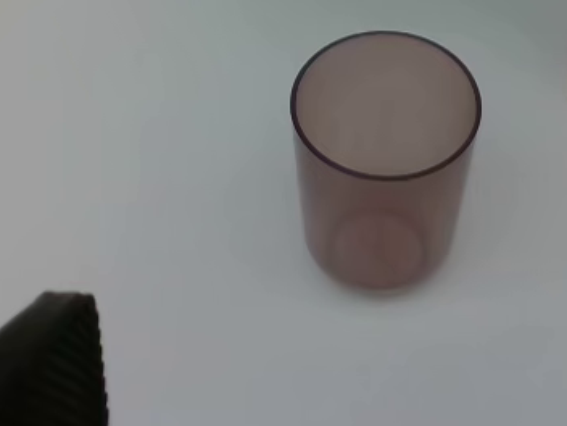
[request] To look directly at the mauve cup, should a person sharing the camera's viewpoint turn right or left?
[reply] Right.
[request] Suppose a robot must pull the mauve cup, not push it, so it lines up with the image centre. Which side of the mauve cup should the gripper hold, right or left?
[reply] Left.
